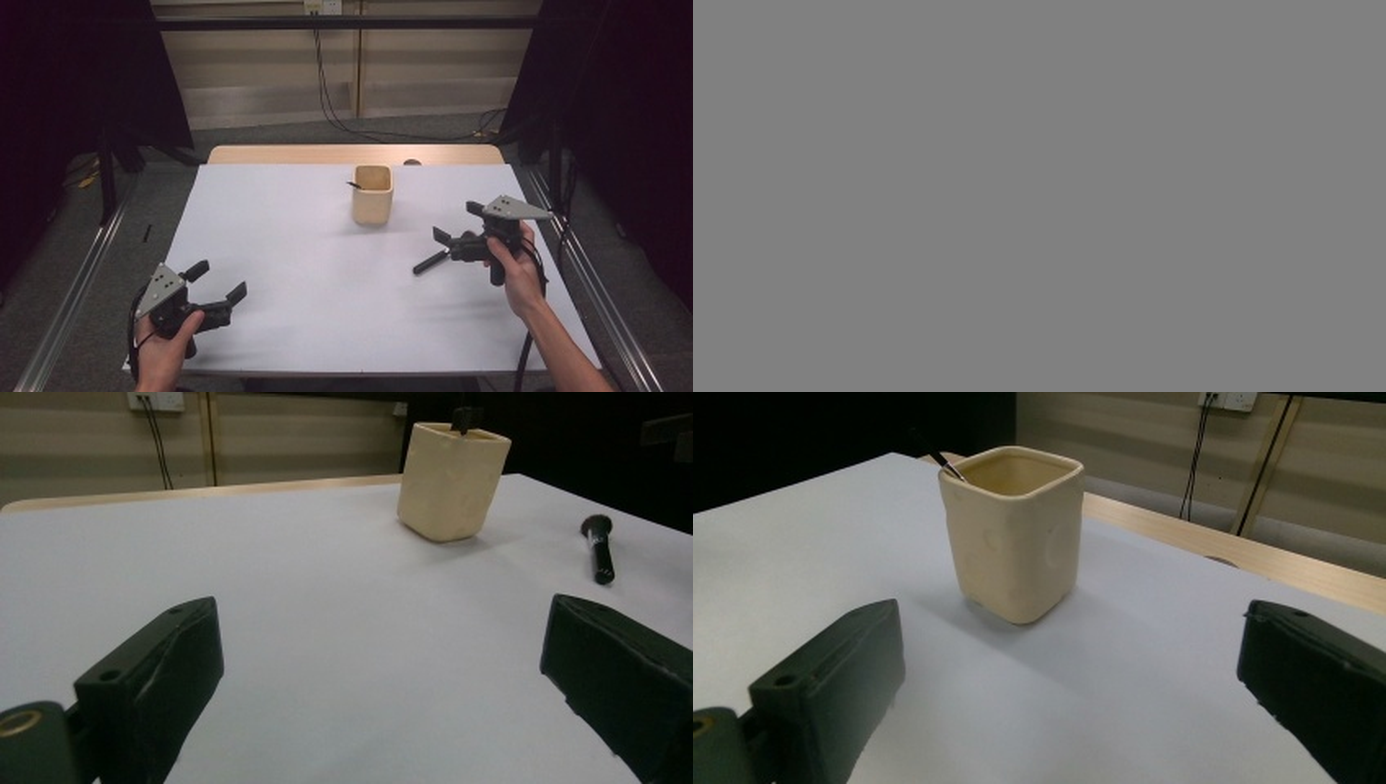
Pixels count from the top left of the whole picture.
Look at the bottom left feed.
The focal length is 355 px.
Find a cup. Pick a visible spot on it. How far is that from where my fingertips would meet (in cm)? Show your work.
Where the fingertips would meet: pixel (380, 609), depth ≈ 11.2 cm
Cup: pixel (449, 482), depth ≈ 34.3 cm
Ahead = object depth - fingertip depth = 34.3 - 11.2 = 23.1 cm
Right of the fingertips ≈ 8.9 cm
Down from the fingertips ≈ -10.9 cm
Total distance = sqrt(ahead^2 + right^2 + down^2) = sqrt(23.1^2 + 8.9^2 + (-10.9)^2) = 27.0 cm
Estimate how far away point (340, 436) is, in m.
1.678
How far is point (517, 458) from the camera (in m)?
1.210
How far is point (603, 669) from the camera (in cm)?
7.4
